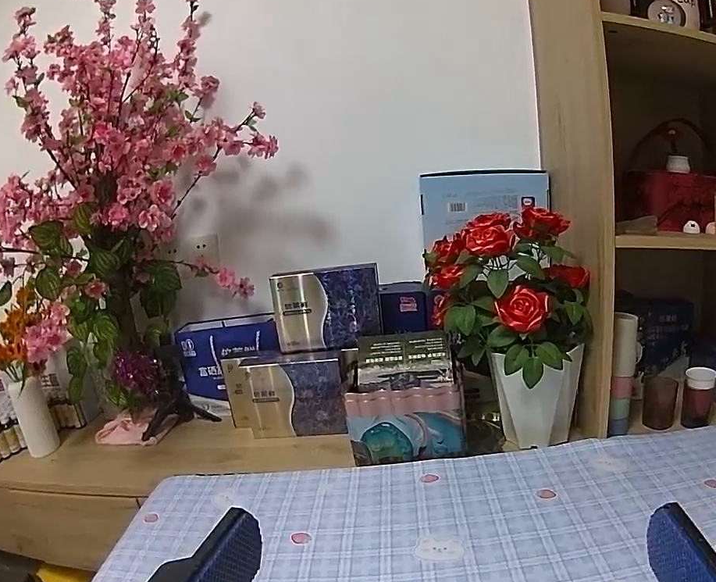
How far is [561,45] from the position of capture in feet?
2.58

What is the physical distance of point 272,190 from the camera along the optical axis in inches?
43.92

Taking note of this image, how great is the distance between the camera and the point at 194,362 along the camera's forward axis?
109.7cm

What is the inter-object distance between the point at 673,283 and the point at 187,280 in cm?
120.9

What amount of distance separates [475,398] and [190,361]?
66.7 centimetres

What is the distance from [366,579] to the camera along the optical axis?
0.49 m

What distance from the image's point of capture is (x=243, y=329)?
107.4 cm

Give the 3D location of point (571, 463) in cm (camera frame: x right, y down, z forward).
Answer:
(33.6, 27.1, 67.3)

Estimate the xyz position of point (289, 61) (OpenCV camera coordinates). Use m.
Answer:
(-0.184, -0.553, 1.059)

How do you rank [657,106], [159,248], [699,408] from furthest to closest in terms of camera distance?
[159,248]
[657,106]
[699,408]

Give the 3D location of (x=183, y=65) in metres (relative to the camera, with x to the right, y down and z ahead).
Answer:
(-0.462, -0.580, 1.074)

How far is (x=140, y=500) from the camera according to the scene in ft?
2.70

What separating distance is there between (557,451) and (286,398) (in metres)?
0.54

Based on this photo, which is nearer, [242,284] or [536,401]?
[536,401]

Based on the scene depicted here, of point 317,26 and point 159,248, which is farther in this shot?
point 159,248

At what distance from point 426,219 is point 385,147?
0.21m

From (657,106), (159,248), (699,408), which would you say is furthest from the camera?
(159,248)

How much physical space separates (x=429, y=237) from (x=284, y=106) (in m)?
0.47

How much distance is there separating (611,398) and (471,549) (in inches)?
16.68

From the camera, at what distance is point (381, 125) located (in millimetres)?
1060

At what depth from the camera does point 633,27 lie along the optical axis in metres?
0.62

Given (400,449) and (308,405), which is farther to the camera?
(308,405)

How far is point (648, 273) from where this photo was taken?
99.3cm
